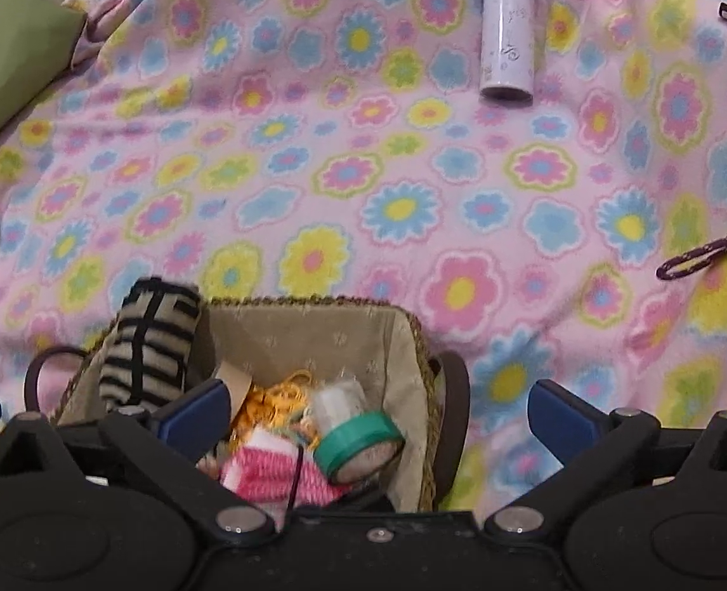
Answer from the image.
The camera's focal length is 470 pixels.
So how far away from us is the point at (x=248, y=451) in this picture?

24.9cm

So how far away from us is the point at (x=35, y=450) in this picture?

7.0cm

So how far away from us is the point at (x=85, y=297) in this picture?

37.5cm

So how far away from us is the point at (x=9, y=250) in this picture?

43.9cm

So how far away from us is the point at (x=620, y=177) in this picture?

36.5cm

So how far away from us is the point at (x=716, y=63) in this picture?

23.1cm

